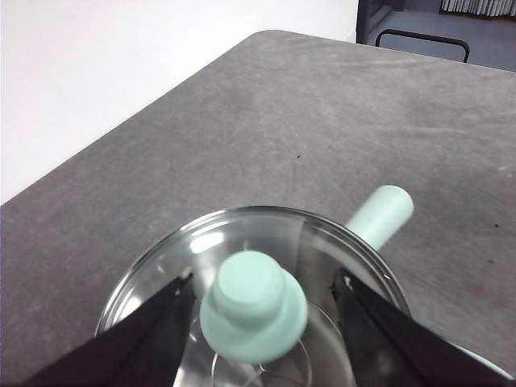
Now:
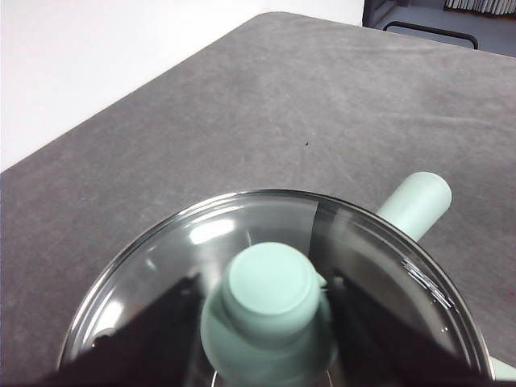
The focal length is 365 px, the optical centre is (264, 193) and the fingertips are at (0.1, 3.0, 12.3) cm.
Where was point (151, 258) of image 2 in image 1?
[160, 264]
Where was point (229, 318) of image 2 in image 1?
[219, 307]
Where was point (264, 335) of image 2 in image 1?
[244, 319]
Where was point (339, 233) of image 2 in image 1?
[313, 240]
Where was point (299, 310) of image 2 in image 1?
[269, 299]
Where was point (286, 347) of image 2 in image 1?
[262, 326]
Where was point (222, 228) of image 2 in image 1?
[217, 239]
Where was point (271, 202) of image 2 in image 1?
[256, 216]
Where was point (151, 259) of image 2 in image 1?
[160, 265]
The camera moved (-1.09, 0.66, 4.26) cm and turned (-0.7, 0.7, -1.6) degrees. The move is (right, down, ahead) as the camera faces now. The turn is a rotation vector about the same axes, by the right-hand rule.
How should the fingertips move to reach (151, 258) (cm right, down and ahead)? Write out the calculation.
In image 1: (160, 264)
Lens distortion: small
Corrected for the turn = (160, 264) rotated by (0.7, -0.7, 1.6) degrees = (154, 257)
Shift in x = 154 − 151 = 3 px, too small to triangulate
Depth by eye ≈ 16.7 cm
Right of the camera = (x − centre x) × depth / focal length = (151 − 264) × 16.7 / 365 = -5.2 cm
Down from the camera = (y − centre y) × depth / focal length = (258 − 193) × 16.7 / 365 = 3.0 cm
Offset = (right, down, depth) − fingertips = (-5.2, 3.0, 16.7) − (0.1, 3.0, 12.3) = (-5.3, 0.0, 4.4) cm
Is that point where the fingertips would close? no
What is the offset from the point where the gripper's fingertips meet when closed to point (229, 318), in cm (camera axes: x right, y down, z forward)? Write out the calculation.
In image 1: (219, 307)
Lens distortion: small
Corrected for the turn = (219, 307) rotated by (0.7, -0.7, 1.6) degrees = (212, 301)
Shift in x = 212 − 229 = -17 px
Pixels from centre = 212 − 264 = -52 px
Depth = (focal length × move right − pixels from centre × move ahead) / shift = (365 × (-1.09) − (-52) × 4.26) / (-17) = (-397.85 − (-221.52)) / (-17) = -176.33 / (-17) = 10.4 cm
Right of the camera = (x − centre x) × depth / focal length = (229 − 264) × 10.4 / 365 = -1.0 cm
Down from the camera = (y − centre y) × depth / focal length = (318 − 193) × 10.4 / 365 = 3.6 cm
Offset = (right, down, depth) − fingertips = (-1.0, 3.6, 10.4) − (0.1, 3.0, 12.3) = (-1.1, 0.6, -1.9) cm
Is that point where the fingertips would close? yes
